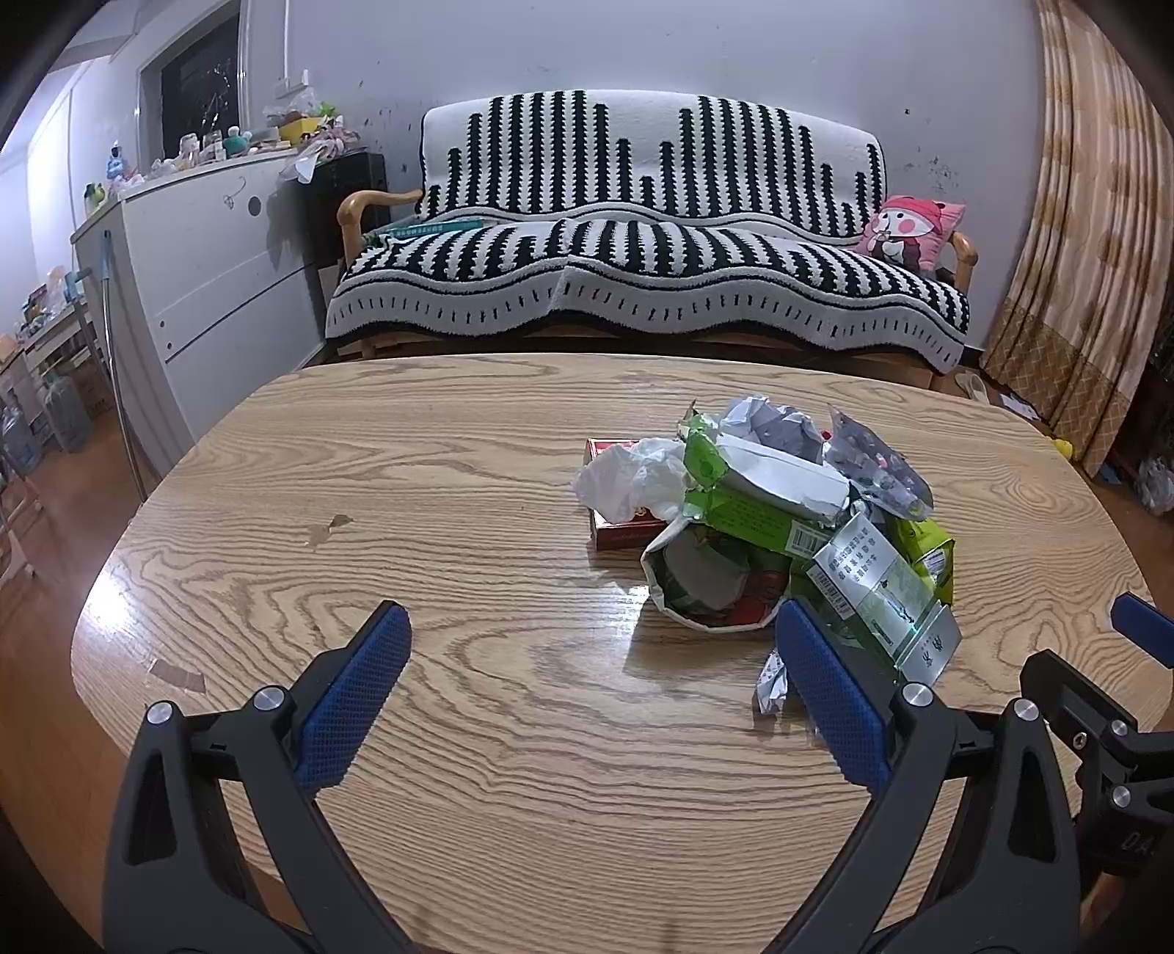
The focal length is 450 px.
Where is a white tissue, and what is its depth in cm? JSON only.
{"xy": [621, 481], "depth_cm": 26.2}
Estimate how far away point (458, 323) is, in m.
0.935
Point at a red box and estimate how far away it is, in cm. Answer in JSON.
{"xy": [642, 528], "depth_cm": 28.2}
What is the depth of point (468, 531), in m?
0.301
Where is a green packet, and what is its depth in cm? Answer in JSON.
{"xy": [919, 541], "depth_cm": 22.1}
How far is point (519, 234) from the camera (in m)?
0.926
